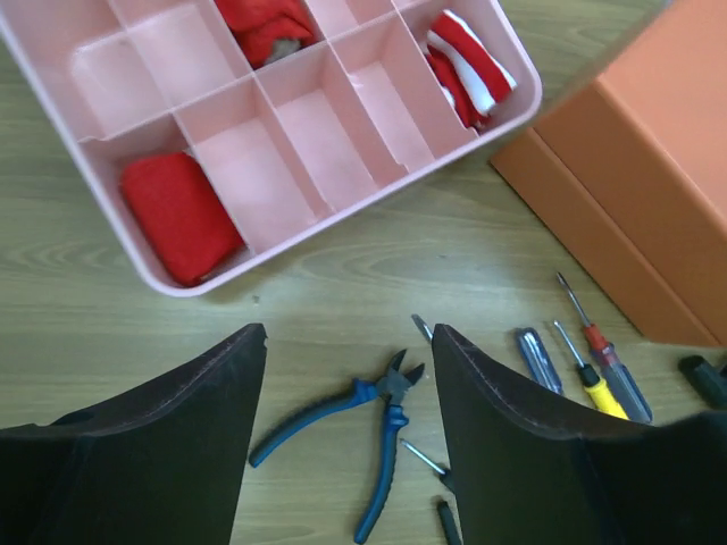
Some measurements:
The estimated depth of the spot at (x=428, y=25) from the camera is 0.363 meters.
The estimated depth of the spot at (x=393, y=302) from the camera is 0.378 meters.
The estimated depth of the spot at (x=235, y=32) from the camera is 0.306 meters.
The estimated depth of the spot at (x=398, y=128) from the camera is 0.388 meters.
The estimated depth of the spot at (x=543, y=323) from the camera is 0.401 meters.
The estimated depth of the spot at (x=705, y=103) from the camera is 0.273 meters.
